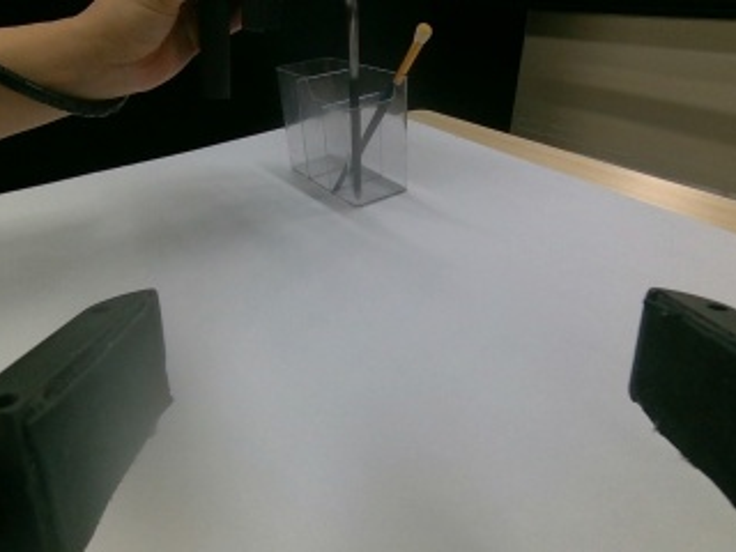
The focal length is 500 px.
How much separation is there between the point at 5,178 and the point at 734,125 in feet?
5.40

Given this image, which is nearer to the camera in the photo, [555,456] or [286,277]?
[555,456]

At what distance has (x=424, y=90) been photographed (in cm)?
116.9

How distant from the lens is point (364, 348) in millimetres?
283

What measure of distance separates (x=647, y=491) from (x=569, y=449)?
0.03 meters

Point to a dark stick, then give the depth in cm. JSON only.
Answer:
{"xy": [355, 104], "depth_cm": 39.2}

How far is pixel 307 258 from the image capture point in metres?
0.37

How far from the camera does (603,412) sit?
23.5 centimetres

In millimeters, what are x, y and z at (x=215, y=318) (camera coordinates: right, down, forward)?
(-97, 27, 314)

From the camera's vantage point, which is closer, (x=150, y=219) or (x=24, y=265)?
(x=24, y=265)

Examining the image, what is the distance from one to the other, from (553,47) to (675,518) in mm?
1673

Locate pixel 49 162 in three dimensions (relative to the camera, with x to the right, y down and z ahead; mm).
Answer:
(-575, -206, 878)

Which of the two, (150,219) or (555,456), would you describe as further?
(150,219)

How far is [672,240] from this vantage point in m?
0.36

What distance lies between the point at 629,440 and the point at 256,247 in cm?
27.5

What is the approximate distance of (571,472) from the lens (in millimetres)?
211

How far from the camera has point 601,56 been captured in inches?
57.92

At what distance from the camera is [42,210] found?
0.47 m
